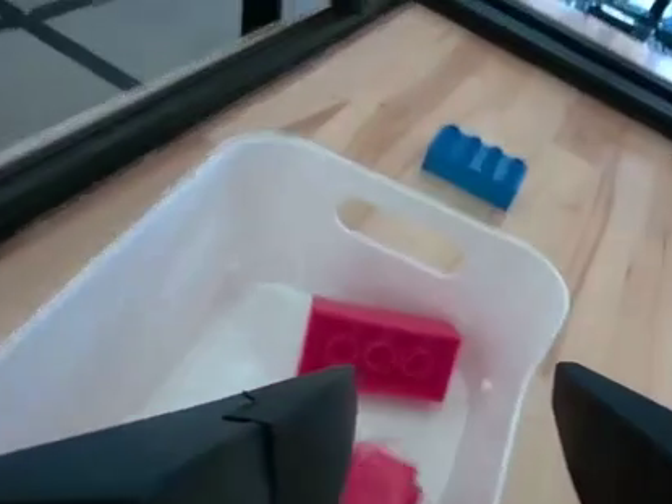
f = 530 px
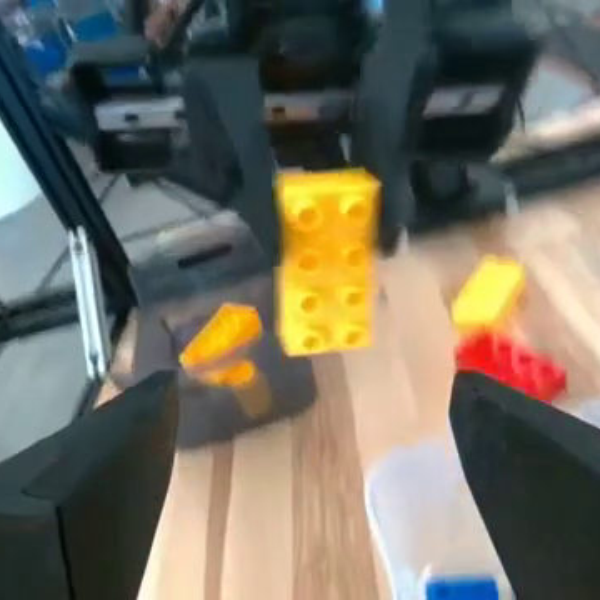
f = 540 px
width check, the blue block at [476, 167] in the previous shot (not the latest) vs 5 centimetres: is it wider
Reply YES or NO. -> NO
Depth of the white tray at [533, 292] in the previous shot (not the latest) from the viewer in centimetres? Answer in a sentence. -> In camera coordinates, the white tray at [533, 292] in the previous shot (not the latest) has a depth of 20.6 centimetres.
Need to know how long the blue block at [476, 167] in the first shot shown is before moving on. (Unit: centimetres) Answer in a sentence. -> At full length, the blue block at [476, 167] in the first shot shown measures close to 6.6 centimetres.
